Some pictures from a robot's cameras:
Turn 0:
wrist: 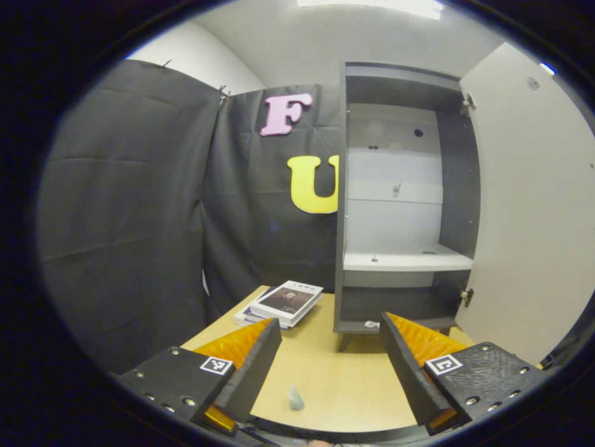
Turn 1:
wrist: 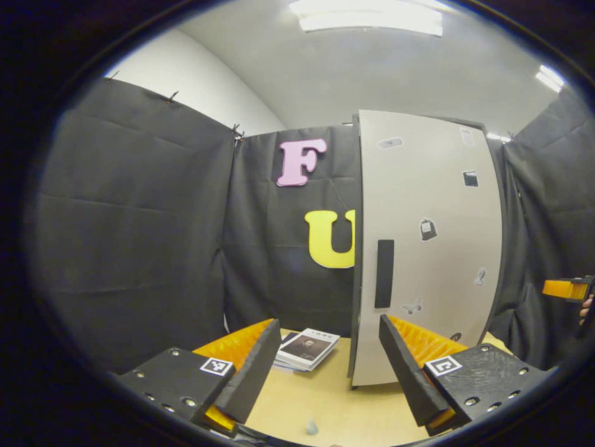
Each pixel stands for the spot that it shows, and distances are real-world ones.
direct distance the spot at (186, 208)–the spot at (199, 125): 0.664 m.
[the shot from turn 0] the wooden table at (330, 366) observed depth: 0.454 m.
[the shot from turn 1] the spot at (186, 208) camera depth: 0.995 m.
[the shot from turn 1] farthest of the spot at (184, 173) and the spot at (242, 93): The spot at (242, 93).
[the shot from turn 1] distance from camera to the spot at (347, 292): 0.934 m.
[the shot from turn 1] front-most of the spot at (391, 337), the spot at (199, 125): The spot at (391, 337).
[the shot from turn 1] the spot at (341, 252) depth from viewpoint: 0.978 m.
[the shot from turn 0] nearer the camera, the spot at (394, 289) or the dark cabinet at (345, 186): The dark cabinet at (345, 186).
